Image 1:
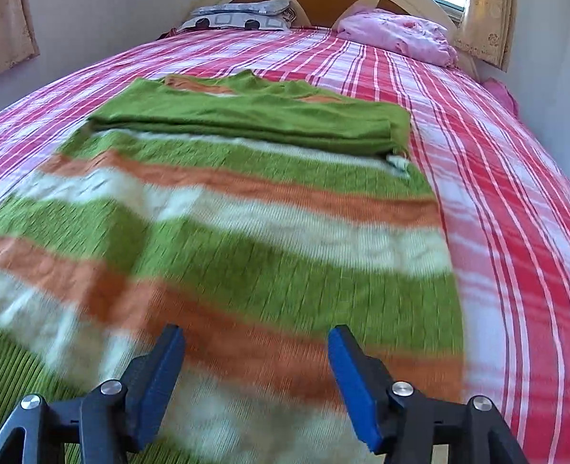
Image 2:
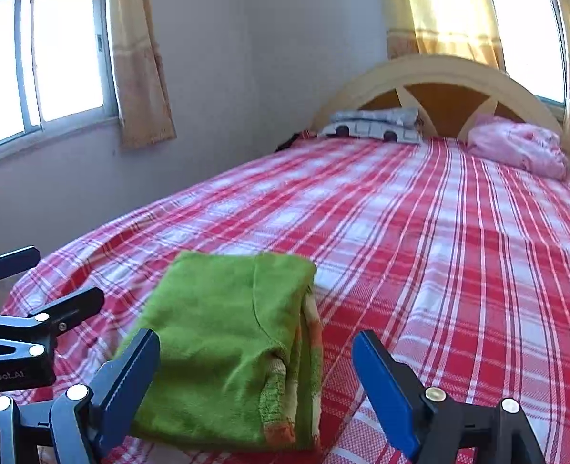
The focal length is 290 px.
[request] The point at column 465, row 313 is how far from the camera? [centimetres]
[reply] 32.6cm
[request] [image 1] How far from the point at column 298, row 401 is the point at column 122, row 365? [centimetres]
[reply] 8.1cm
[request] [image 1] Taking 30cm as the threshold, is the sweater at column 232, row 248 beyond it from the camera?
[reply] No
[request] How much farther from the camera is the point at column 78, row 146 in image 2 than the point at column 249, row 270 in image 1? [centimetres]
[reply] 99.1cm
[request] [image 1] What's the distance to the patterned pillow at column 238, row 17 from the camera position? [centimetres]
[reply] 122.2cm
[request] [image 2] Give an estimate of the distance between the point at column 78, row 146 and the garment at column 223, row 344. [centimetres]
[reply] 141.1cm
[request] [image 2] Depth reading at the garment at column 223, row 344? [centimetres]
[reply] 26.2cm
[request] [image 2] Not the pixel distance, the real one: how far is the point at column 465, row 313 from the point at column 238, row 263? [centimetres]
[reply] 31.8cm
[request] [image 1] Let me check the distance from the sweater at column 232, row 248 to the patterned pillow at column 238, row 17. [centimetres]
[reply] 156.9cm
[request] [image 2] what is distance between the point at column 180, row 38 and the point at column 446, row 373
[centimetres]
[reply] 197.6cm
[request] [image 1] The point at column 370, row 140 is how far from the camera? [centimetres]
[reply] 26.9cm
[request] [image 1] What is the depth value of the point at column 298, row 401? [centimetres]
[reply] 11.3cm
